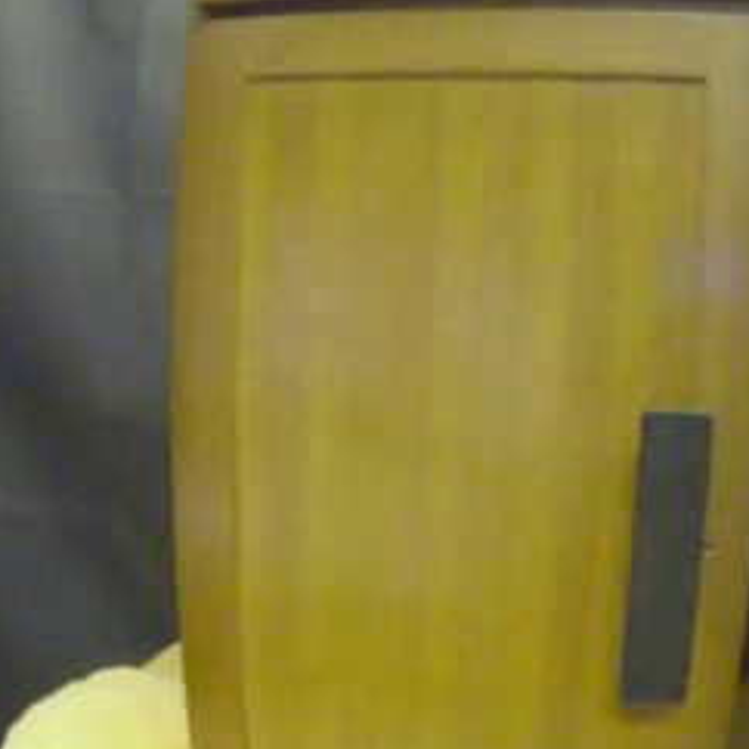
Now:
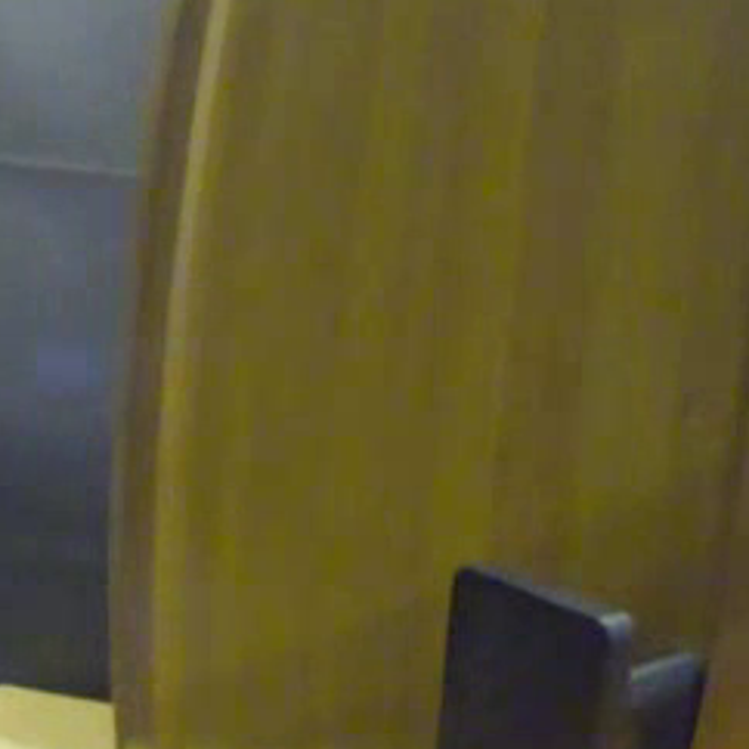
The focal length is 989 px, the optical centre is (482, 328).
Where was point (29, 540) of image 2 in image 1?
hidden
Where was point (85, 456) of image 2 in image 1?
hidden
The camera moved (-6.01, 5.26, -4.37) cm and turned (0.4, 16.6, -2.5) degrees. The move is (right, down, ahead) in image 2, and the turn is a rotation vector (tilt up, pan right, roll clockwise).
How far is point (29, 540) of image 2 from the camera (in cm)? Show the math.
In image 1: hidden, so can't triangulate
Depth ≈ 97.7 cm
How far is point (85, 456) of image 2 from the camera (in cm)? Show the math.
In image 1: hidden, so can't triangulate
Depth ≈ 99.5 cm
